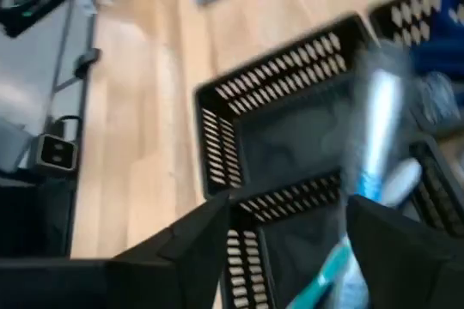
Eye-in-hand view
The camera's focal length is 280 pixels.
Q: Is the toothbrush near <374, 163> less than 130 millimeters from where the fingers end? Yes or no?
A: Yes.
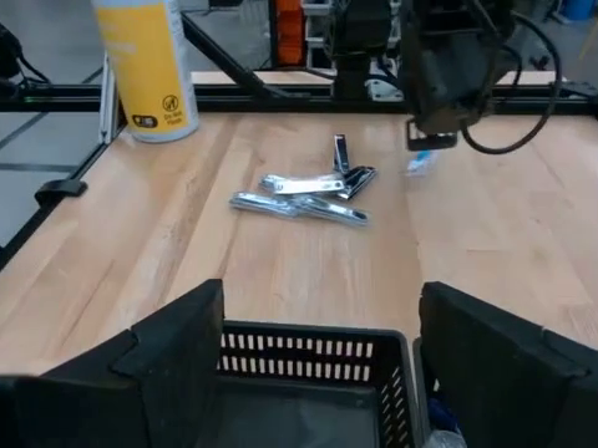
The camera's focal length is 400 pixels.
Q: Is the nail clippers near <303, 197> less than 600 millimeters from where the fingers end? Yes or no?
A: Yes.
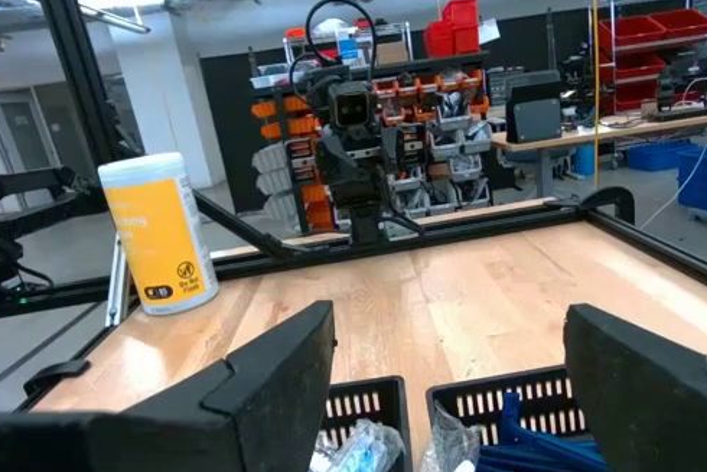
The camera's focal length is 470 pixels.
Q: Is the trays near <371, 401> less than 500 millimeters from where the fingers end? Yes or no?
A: Yes.
